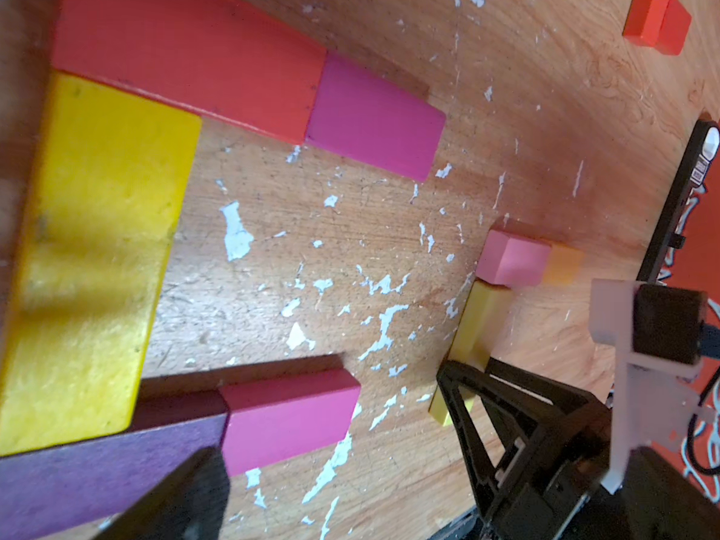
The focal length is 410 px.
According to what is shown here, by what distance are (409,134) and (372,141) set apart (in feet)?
0.058

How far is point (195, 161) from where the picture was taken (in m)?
0.129

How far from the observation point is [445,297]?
0.235 m

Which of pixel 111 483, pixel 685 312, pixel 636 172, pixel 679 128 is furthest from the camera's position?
pixel 679 128

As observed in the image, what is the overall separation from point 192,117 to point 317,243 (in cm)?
6.8

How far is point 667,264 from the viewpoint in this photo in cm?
59.6

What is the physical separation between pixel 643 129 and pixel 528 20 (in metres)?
0.220

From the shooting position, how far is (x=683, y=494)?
0.071m

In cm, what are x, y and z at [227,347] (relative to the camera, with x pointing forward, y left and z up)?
(16.2, 4.7, -2.6)

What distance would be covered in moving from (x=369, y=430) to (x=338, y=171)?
0.142 m

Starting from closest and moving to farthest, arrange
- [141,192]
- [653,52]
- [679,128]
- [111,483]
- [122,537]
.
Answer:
[122,537] → [141,192] → [111,483] → [653,52] → [679,128]

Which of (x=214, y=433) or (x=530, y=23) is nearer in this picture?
(x=214, y=433)

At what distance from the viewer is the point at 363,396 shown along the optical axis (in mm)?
221

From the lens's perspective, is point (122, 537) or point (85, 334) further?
point (85, 334)

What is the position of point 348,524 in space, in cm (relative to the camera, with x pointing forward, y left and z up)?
(25.8, 0.4, -14.0)

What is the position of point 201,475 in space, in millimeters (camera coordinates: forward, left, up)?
(98, 33, -41)

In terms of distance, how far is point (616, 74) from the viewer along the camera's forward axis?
0.263m

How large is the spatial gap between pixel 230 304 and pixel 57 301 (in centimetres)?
5.1

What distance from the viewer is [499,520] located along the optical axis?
0.695 ft

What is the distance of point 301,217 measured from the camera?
158 mm

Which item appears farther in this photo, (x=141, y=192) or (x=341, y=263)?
(x=341, y=263)

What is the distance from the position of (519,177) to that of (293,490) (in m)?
0.202

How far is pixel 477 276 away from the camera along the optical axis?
0.243 meters
